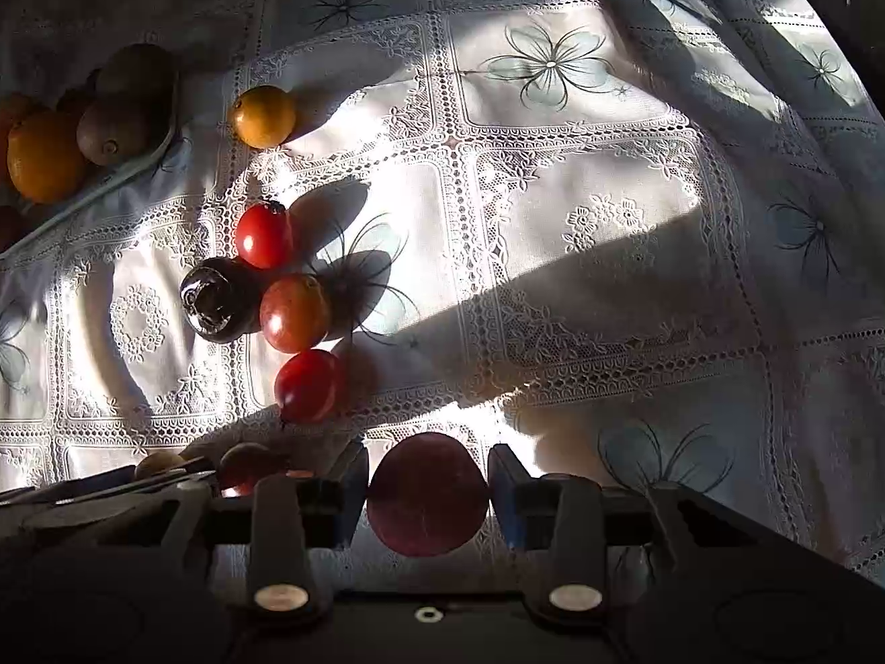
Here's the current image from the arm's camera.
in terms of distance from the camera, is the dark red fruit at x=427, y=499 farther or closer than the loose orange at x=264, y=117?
closer
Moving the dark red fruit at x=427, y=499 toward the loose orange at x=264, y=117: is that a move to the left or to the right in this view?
left
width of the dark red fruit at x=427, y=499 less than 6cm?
Yes.
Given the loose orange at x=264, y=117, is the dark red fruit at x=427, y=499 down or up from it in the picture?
down
